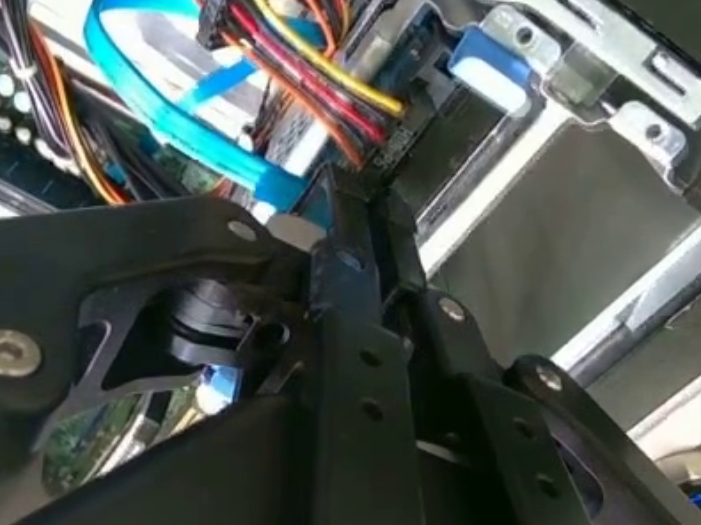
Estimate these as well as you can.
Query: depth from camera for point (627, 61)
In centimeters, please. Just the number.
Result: 13.3
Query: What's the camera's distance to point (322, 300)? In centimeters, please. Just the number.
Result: 10.7
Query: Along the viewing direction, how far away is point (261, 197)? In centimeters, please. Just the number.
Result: 15.6
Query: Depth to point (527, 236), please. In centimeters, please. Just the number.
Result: 26.1
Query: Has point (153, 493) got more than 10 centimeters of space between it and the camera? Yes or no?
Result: no
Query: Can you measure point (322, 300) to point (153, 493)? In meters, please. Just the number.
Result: 0.044
